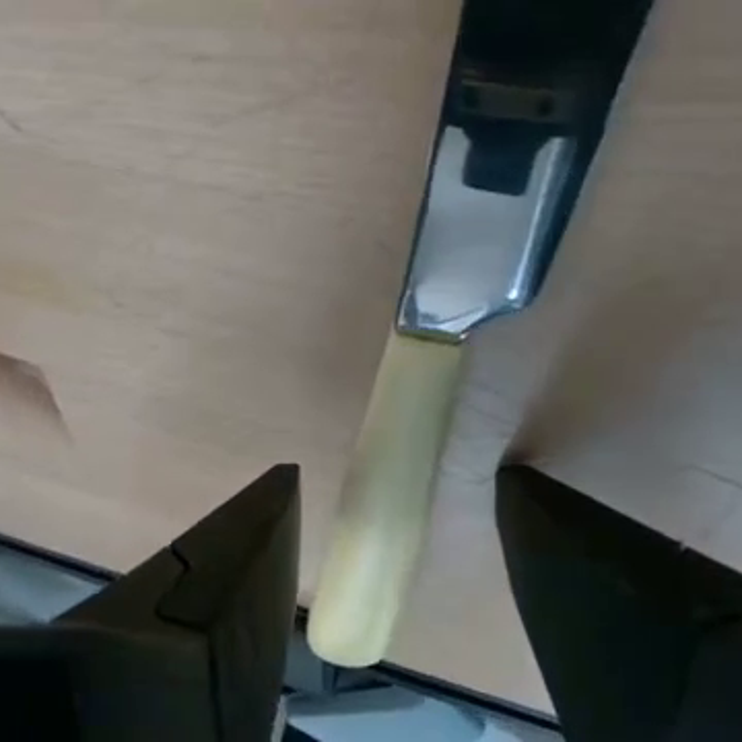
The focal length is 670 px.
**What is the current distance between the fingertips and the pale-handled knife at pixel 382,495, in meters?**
~0.012 meters

